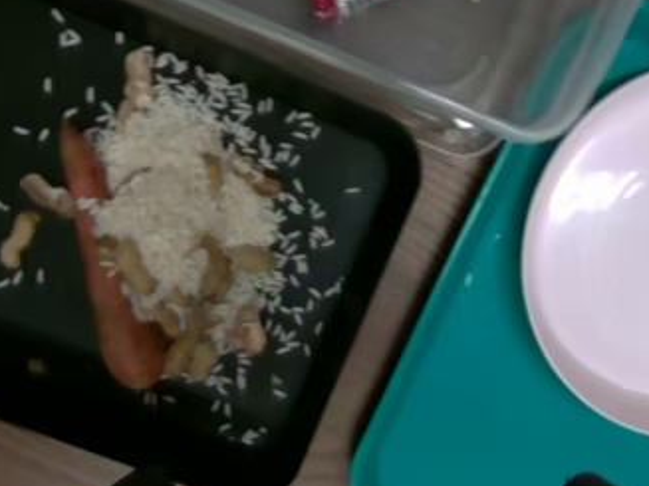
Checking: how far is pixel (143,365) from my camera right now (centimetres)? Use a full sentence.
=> In this image, the depth of pixel (143,365) is roughly 30.0 centimetres.
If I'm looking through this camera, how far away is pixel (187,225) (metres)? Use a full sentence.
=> The distance from the camera to pixel (187,225) is 0.295 metres.
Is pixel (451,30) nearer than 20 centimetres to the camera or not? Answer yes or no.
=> No.
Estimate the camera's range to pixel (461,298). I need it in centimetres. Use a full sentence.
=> Along the camera's viewing axis, pixel (461,298) is 32.2 centimetres out.
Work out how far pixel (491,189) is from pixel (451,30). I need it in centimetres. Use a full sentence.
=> Pixel (491,189) and pixel (451,30) sit about 7.6 centimetres from each other.
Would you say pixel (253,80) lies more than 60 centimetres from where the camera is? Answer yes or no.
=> No.
